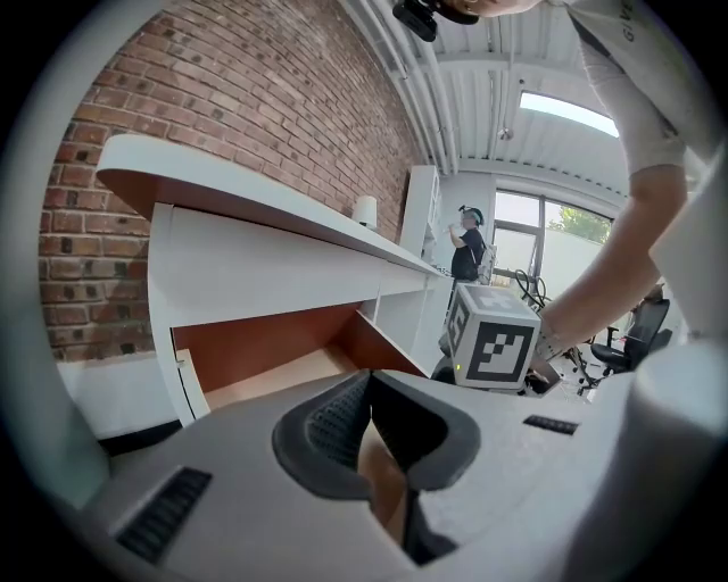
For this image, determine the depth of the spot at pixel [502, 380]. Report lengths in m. ~0.114 metres
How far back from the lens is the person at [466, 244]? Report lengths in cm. ~153.0 centimetres
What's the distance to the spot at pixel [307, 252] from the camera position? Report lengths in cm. ~16.5 centimetres
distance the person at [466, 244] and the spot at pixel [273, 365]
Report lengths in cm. ~180.9 centimetres
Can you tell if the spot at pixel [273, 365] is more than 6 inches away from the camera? yes
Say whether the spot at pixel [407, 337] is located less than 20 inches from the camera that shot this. no
